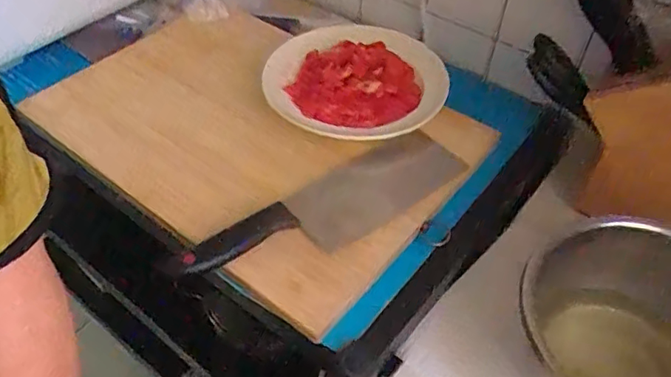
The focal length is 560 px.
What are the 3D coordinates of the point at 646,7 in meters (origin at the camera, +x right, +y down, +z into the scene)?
(0.296, -0.172, 0.532)

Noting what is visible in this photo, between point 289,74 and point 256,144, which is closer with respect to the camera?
point 256,144

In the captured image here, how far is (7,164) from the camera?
0.309 m

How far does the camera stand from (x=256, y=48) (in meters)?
0.664

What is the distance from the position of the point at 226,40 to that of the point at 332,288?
1.225ft

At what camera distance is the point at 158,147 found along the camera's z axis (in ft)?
1.877

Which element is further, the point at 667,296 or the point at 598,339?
the point at 598,339

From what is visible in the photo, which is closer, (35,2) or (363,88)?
(363,88)

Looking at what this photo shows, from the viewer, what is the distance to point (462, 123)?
62.0 centimetres

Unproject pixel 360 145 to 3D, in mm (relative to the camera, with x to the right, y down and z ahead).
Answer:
(25, -43, 556)

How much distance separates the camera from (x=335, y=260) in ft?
1.575

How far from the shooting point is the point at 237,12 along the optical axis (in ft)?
2.361

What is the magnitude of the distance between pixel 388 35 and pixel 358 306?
347mm

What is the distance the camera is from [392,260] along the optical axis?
1.615ft

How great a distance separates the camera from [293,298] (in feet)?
1.511

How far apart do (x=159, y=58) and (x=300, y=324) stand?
0.404 m

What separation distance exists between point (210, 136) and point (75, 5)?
32.9cm

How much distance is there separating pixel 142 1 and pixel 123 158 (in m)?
0.324

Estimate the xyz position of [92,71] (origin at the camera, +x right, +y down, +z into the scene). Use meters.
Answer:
(-0.290, -0.140, 0.659)

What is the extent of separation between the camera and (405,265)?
1.633 feet

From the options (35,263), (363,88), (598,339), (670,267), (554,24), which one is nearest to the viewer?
(35,263)

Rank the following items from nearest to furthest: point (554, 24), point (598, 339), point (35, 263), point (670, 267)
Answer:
point (35, 263) < point (670, 267) < point (598, 339) < point (554, 24)

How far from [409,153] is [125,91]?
0.333m
